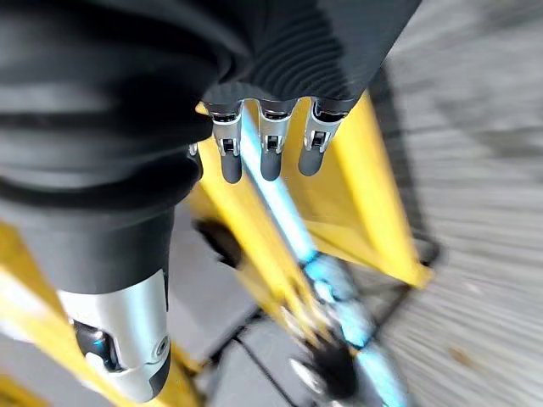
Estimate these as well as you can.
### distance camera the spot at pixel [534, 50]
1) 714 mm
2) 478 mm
2) 478 mm

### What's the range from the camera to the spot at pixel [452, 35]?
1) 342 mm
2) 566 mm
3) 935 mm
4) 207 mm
2) 566 mm

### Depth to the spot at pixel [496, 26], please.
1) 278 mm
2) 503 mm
2) 503 mm

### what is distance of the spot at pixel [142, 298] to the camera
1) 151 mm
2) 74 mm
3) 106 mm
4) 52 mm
2) 74 mm

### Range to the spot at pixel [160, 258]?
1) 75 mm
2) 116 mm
1) 75 mm

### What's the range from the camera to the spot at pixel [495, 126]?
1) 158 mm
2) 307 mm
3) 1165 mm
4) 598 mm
4) 598 mm

